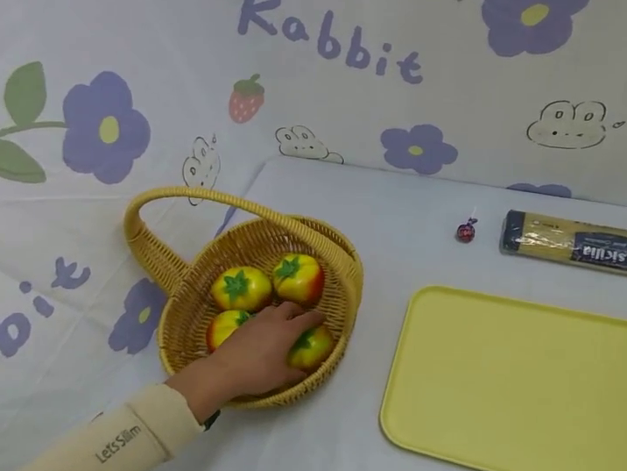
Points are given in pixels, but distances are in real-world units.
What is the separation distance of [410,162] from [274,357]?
0.411 m

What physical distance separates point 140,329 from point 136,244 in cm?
15.9

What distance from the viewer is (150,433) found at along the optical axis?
0.375 metres

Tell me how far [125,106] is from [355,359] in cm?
39.7

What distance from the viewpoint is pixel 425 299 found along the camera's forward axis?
587 millimetres

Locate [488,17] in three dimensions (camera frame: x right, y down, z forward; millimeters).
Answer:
(189, -262, 470)

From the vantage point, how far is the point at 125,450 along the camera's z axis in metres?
0.363

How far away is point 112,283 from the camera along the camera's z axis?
0.526 meters

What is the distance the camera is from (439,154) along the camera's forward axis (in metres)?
0.677

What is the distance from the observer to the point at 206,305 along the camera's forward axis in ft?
2.109

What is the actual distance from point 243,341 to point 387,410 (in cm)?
19.2

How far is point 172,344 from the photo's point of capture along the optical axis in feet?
1.855

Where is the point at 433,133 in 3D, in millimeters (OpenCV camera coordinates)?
(180, -169, 666)

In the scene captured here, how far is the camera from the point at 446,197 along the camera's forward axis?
0.695 m

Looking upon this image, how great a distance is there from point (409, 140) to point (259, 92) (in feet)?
0.795

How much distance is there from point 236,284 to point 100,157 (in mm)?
229

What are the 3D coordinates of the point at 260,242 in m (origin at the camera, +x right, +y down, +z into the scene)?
(-0.075, 0.011, 0.677)

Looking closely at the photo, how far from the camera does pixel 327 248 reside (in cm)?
40.2
